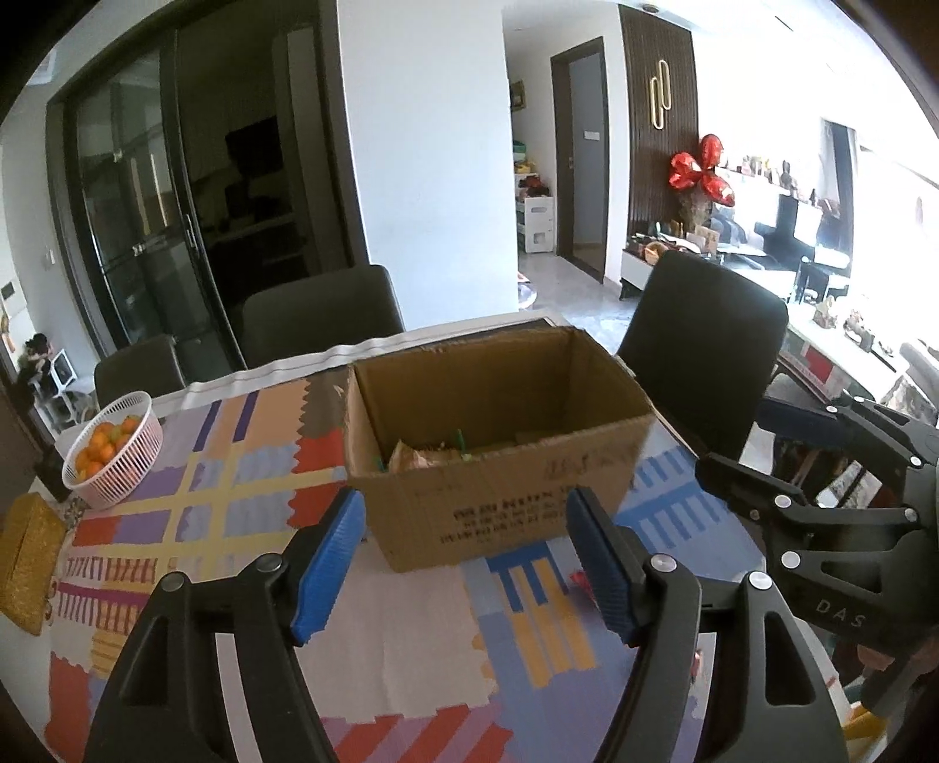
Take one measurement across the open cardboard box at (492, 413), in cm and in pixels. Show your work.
Actual size ≈ 20.6 cm
Opposite edges: (473, 334), (525, 545)
Apparent size = √((525 - 473)² + (545 - 334)²) = 217 px
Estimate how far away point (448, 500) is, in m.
0.249
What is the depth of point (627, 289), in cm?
238.1
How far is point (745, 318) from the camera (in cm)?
55.2
